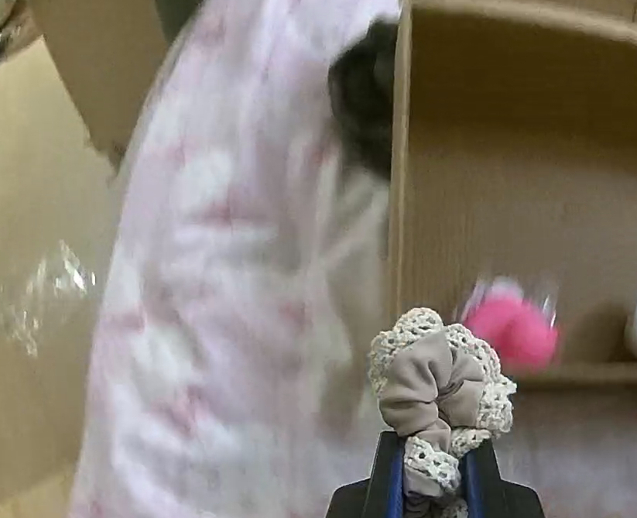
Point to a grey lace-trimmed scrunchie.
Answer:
(440, 390)

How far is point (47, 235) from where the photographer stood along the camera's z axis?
104.7 cm

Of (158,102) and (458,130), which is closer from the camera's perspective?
(458,130)

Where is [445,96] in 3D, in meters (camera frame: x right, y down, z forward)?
(0.074, -0.103, 0.279)

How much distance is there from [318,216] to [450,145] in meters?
0.098

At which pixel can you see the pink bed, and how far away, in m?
(207, 259), 0.295 m

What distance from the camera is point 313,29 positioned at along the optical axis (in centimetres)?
41.7

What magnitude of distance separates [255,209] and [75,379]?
726 millimetres

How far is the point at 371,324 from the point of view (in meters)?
0.264

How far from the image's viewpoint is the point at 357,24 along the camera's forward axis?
0.425 meters

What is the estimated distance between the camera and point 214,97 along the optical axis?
1.219 feet

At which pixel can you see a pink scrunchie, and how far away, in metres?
(513, 332), 0.214 metres

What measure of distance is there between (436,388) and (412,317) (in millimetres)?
19

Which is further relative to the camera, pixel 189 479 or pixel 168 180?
pixel 168 180

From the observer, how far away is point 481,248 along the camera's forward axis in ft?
0.896

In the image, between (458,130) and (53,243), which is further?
(53,243)

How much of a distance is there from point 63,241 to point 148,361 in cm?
90.8

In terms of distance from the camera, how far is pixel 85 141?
3.998 ft

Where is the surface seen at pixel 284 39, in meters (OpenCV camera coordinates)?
(-0.039, -0.197, 0.398)

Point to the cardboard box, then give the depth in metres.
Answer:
[602,375], 0.150 metres

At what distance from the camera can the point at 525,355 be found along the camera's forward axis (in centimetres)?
20.7
